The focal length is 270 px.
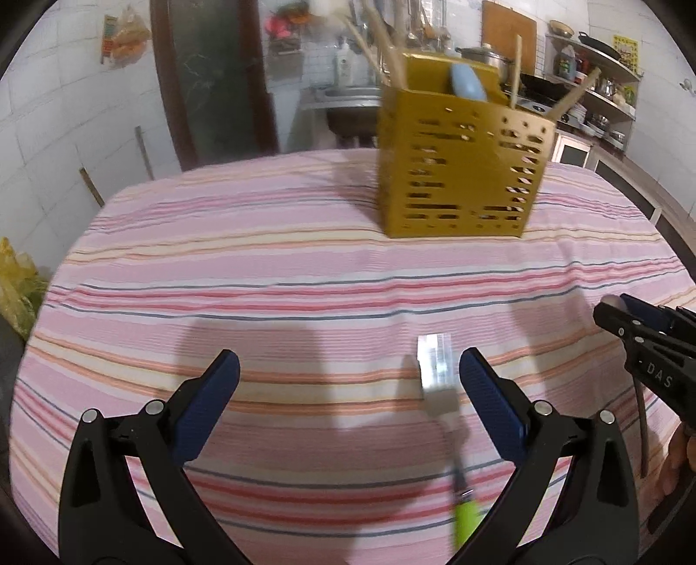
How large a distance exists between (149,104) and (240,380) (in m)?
1.760

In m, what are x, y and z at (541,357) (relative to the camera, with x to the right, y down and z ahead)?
(0.133, 0.055, 0.144)

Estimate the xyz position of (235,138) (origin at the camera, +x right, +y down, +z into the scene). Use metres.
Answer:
(-0.652, -0.802, 1.317)

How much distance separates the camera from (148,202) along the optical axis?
0.302 metres

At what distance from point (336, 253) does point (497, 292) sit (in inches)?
5.22

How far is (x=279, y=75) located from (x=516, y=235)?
1423mm

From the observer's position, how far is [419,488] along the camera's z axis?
100 millimetres

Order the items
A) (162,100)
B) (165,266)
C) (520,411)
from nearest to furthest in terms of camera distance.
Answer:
(520,411)
(165,266)
(162,100)

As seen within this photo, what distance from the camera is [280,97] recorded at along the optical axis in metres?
1.176

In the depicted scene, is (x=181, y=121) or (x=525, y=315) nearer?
(x=525, y=315)

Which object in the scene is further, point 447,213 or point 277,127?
point 277,127

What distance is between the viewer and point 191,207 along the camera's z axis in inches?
10.99

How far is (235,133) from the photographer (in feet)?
4.252

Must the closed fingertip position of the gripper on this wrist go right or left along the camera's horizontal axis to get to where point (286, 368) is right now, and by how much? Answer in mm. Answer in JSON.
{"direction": "left", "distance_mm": 37}

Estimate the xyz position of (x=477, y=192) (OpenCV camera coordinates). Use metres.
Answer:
(0.112, -0.073, 0.205)

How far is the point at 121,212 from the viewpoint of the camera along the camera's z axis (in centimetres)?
29.1

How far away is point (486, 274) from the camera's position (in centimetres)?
19.8

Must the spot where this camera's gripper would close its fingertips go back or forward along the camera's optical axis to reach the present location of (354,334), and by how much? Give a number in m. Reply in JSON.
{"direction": "forward", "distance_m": 0.037}

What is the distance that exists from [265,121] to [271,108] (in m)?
0.087

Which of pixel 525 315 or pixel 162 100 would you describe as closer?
pixel 525 315

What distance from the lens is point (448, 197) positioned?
8.22 inches

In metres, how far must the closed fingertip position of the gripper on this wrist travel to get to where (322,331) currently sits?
0.042

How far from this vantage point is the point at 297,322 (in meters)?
0.174

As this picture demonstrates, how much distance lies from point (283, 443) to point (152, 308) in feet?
0.502

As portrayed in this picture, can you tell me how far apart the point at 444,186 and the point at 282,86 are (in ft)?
4.548

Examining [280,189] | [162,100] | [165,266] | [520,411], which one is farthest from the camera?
[162,100]

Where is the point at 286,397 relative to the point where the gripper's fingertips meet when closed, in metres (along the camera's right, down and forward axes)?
(-0.035, 0.033, 0.008)
